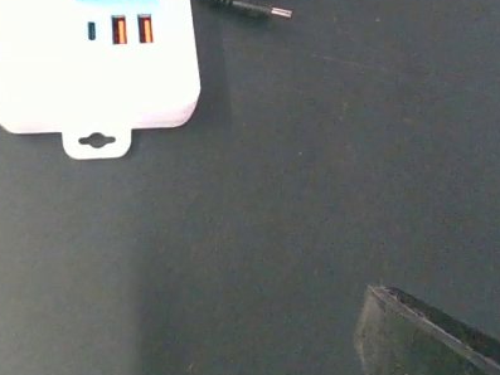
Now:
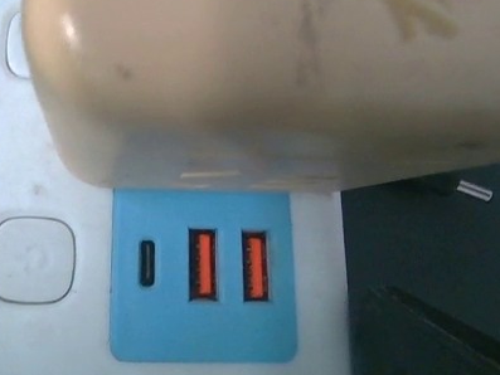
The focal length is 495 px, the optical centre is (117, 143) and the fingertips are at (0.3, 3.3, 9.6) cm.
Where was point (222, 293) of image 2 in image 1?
[129, 40]
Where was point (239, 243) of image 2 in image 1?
[137, 20]
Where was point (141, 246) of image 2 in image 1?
[88, 24]
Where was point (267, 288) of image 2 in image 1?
[152, 38]
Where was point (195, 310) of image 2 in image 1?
[116, 47]
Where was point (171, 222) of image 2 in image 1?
[102, 13]
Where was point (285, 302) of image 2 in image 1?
[160, 41]
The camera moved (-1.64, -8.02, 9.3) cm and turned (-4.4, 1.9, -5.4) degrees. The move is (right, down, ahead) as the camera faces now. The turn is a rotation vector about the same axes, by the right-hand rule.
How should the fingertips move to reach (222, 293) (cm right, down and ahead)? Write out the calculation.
Match in image 1: (129, 40)
Lens distortion: small
Without the rotation = (129, 40) rotated by (4.4, -1.9, 5.4) degrees = (124, 1)
Disparity in y = 1 − 293 = -292 px
Pixels from centre = 1 − 143 = -142 px
Depth = (focal length × move down − pixels from centre × move ahead) / disparity = (495 × (-8.02) − (-142) × 9.3) / (-292) = (-3969.9 − (-1320.6)) / (-292) = -2649.3 / (-292) = 9.1 cm
Right of the camera = (x − centre x) × depth / focal length = (222 − 117) × 9.1 / 495 = 1.9 cm
Down from the camera = (y − centre y) × depth / focal length = (293 − 143) × 9.1 / 495 = 2.8 cm
Offset = (right, down, depth) − fingertips = (1.9, 2.8, 9.1) − (0.3, 3.3, 9.6) = (1.6, -0.5, -0.5) cm
Between the fingers? yes
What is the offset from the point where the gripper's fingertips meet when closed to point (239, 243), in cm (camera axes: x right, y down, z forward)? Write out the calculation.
Match in image 1: (137, 20)
Lens distortion: small
Without the rotation = (137, 20) rotated by (4.4, -1.9, 5.4) degrees = (134, -19)
Disparity in y = -19 − 243 = -262 px
Pixels from centre = -19 − 143 = -162 px
Depth = (focal length × move down − pixels from centre × move ahead) / disparity = (495 × (-8.02) − (-162) × 9.3) / (-262) = (-3969.9 − (-1506.6)) / (-262) = -2463.3 / (-262) = 9.4 cm
Right of the camera = (x − centre x) × depth / focal length = (239 − 117) × 9.4 / 495 = 2.3 cm
Down from the camera = (y − centre y) × depth / focal length = (243 − 143) × 9.4 / 495 = 1.9 cm
Offset = (right, down, depth) − fingertips = (2.3, 1.9, 9.4) − (0.3, 3.3, 9.6) = (2.0, -1.4, -0.2) cm
Between the fingers? maybe
